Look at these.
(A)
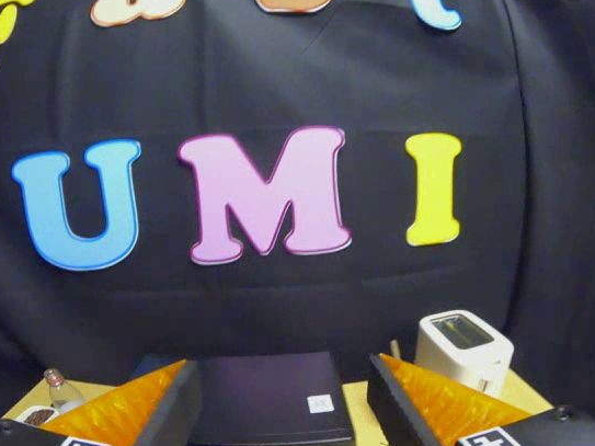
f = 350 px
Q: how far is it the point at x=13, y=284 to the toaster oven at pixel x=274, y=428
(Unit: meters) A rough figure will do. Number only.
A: 0.79
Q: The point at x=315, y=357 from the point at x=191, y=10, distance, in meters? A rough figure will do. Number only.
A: 0.93
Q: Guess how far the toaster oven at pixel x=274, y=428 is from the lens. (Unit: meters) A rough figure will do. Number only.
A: 0.37
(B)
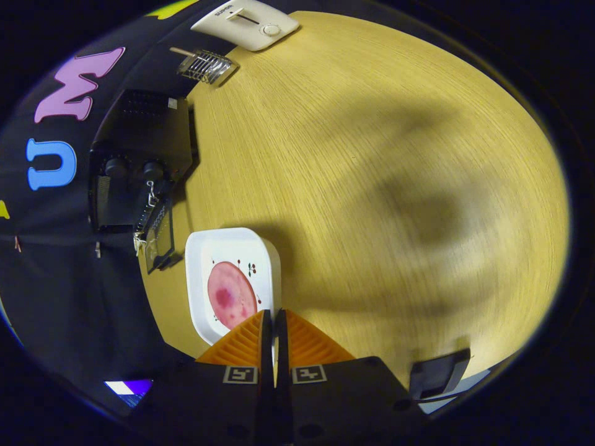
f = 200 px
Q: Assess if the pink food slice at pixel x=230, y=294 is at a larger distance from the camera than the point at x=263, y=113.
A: no
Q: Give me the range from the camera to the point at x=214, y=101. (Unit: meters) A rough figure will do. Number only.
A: 0.29
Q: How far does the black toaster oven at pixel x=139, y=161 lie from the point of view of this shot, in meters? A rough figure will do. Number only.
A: 0.22
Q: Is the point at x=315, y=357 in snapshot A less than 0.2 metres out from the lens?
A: no
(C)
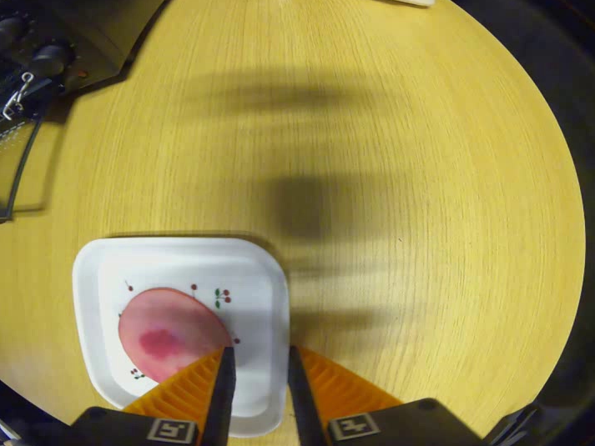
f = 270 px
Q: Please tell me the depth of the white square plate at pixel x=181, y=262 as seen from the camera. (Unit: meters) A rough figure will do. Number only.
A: 0.16
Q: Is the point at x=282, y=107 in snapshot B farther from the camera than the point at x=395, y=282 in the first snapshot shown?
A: no
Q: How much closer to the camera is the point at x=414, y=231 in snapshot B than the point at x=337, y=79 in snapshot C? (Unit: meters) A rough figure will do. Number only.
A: 0.04
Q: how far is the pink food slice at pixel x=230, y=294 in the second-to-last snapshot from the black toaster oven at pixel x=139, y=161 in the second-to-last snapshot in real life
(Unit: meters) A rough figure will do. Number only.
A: 0.26
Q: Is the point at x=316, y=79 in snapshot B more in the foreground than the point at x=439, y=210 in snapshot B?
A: no
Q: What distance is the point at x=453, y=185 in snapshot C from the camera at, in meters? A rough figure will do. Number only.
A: 0.17
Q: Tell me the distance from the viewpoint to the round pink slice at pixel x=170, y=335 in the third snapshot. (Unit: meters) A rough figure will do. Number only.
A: 0.14
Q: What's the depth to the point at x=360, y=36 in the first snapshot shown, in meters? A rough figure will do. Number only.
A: 0.78
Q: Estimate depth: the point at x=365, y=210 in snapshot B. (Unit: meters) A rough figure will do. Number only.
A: 0.16
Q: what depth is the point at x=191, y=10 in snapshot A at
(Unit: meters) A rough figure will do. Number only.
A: 0.70
